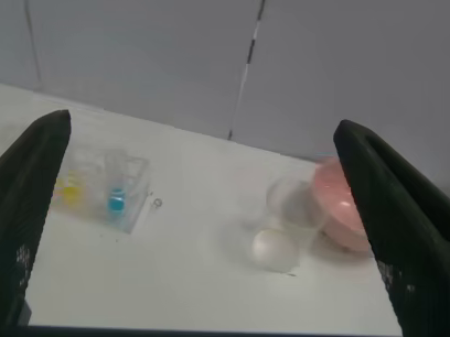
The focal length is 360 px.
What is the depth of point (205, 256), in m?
0.495
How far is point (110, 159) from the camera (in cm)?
61.8
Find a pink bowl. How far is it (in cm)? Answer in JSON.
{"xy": [344, 230], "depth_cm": 46.7}
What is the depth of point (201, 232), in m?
0.523
